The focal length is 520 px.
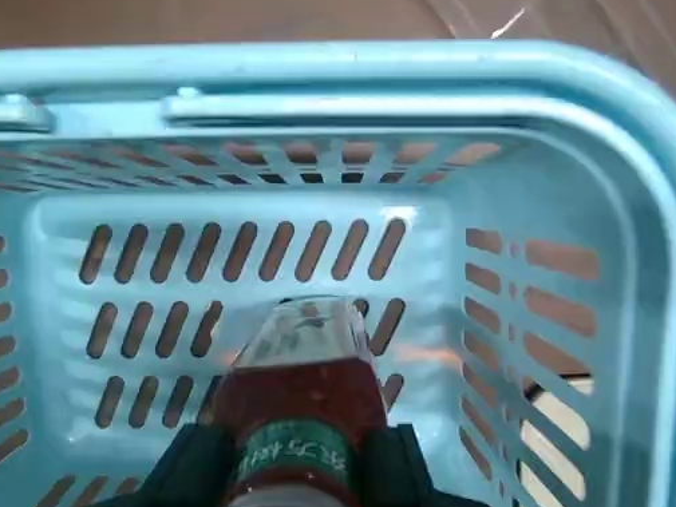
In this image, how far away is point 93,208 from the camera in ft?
1.002

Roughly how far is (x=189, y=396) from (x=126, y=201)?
0.126 m

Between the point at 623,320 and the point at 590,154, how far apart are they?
5.0 centimetres

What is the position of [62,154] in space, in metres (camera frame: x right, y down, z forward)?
(-0.091, -0.032, 0.170)

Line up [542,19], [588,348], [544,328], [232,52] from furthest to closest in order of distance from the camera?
[542,19]
[544,328]
[588,348]
[232,52]

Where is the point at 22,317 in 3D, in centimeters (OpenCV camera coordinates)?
(-18.7, 3.8, 29.9)

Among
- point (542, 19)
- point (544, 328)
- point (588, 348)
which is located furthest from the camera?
point (542, 19)

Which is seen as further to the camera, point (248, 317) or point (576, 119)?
point (248, 317)

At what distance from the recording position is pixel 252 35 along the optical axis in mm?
299

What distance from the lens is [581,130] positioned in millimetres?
131

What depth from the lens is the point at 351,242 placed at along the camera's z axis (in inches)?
12.16

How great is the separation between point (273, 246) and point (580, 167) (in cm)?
19.4

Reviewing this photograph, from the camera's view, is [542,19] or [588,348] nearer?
[588,348]

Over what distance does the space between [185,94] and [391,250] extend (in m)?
0.195

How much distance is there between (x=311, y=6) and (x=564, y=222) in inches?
7.78

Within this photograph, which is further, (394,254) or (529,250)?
(394,254)

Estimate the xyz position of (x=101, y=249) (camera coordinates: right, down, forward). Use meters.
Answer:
(-0.142, -0.002, 0.309)

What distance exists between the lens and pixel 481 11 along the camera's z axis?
297mm

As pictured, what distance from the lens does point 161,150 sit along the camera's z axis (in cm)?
16.7

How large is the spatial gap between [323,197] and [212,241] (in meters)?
0.071

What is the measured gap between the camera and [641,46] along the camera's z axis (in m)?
0.299

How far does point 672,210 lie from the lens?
132 mm

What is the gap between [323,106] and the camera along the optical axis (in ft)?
0.426
